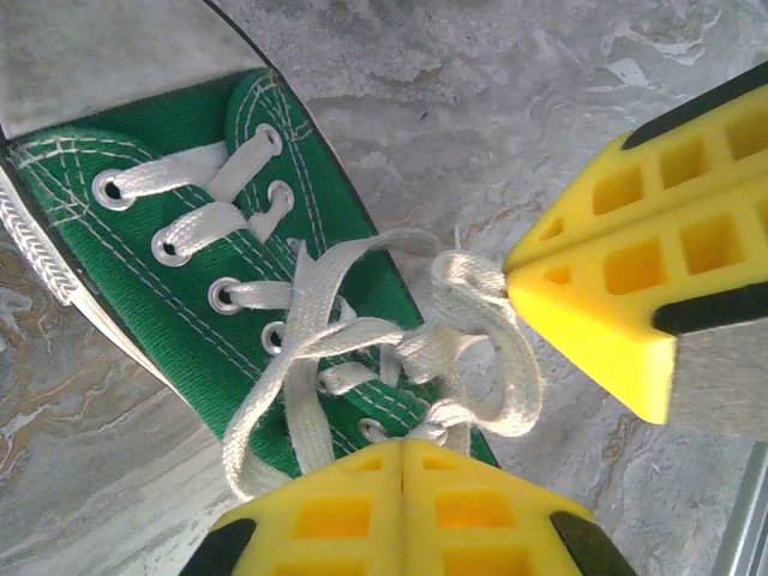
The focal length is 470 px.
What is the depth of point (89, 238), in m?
0.108
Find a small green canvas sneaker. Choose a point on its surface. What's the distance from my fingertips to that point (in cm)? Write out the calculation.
Where the fingertips would meet: pixel (396, 465), depth ≈ 9.3 cm
Small green canvas sneaker: pixel (180, 201), depth ≈ 11.5 cm
Ahead = object depth − fingertip depth = 11.5 − 9.3 = 2.2 cm
Right of the fingertips ≈ -5.2 cm
Down from the fingertips ≈ -5.6 cm
Total distance = √(ahead² + right² + down²) = √(2.2² + (-5.2)² + (-5.6)²) = 8.0 cm
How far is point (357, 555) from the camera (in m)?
0.057
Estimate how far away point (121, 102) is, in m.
0.113
